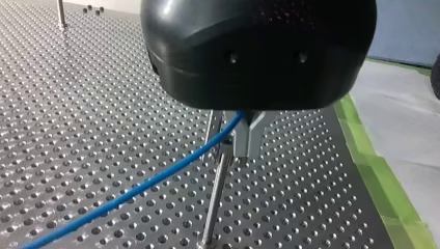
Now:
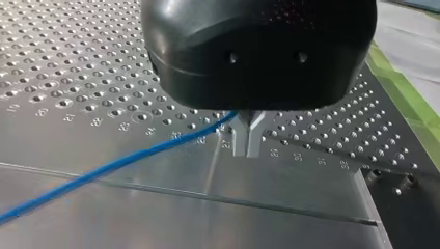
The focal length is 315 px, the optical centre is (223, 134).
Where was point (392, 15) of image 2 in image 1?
[381, 77]
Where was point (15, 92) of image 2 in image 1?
[15, 228]
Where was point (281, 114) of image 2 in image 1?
[259, 226]
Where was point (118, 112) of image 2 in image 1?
[105, 241]
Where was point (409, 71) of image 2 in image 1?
[391, 152]
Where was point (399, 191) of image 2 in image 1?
out of view
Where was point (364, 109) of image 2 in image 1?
[341, 208]
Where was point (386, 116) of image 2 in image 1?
[362, 216]
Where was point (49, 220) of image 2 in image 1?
out of view
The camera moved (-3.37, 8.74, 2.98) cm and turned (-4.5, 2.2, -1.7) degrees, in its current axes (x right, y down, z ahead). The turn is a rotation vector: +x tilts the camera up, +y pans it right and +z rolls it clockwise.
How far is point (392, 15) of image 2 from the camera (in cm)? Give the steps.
In image 1: (381, 77)
Lens distortion: small
Corrected for the turn = (381, 77) rotated by (4.5, -2.2, 1.7) degrees = (371, 57)
Parallax in y = 57 - 15 = 42 px
Pixels from centre = 57 - 134 = -77 px
Depth = (focal length × move down - pixels from centre × move ahead) / parallax = (315 × 8.74 - (-77) × 2.98) / 42 = (2753.1 - (-229.46)) / 42 = 2982.56 / 42 = 71.0 cm
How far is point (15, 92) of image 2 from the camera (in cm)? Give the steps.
In image 1: (15, 228)
Lens distortion: small
Corrected for the turn = (15, 228) rotated by (4.5, -2.2, 1.7) degrees = (-1, 197)
Parallax in y = 197 - 92 = 105 px
Pixels from centre = 197 - 134 = 63 px
Depth = (focal length × move down - pixels from centre × move ahead) / parallax = (315 × 8.74 - 63 × 2.98) / 105 = (2753.1 - 187.74) / 105 = 2565.36 / 105 = 24.4 cm
